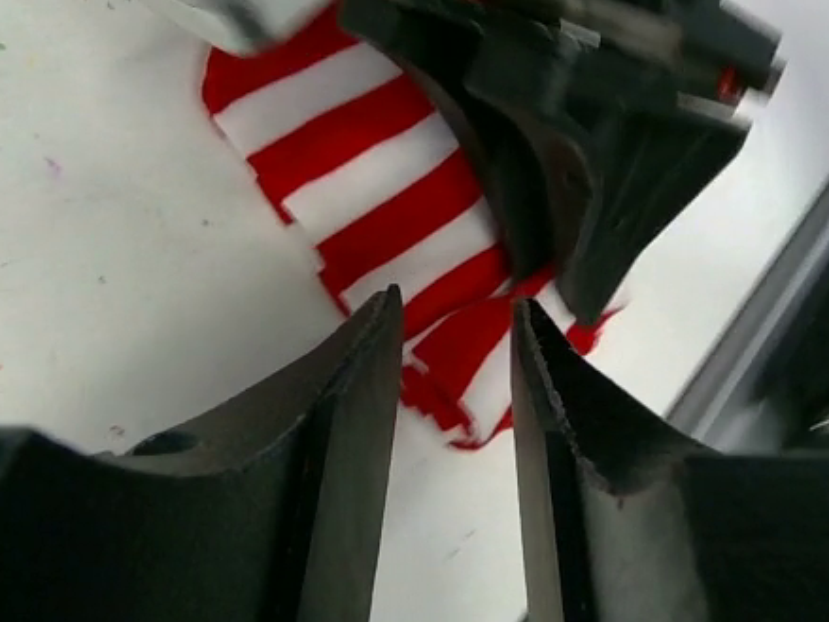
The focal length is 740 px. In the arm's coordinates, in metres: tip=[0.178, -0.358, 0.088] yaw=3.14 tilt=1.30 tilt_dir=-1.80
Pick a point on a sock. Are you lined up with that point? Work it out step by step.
Sock: pixel (367, 172)
Where the gripper would land, going straight down: (293, 355)
Error right in the picture ~ 0.012 m
Error up in the picture ~ 0.054 m
Picture right, in the arm's axes = (cos(yaw), sin(yaw)) = (cos(3.14), sin(3.14)) = (-1.000, 0.002)
Picture up, in the arm's axes = (-sin(yaw), cos(yaw)) = (-0.002, -1.000)
Move = error right * picture right + error up * picture up = 0.012 * (-1.000, 0.002) + 0.054 * (-0.002, -1.000) = (-0.012, -0.054) m
Goal = tip + move = (0.178, -0.358) + (-0.012, -0.054) = (0.166, -0.412) m
Distance to move = sqrt((-0.012)**2 + (-0.054)**2) = 0.055 m
Lined up (within 0.02 m)? 0.055 >= 0.02, so no
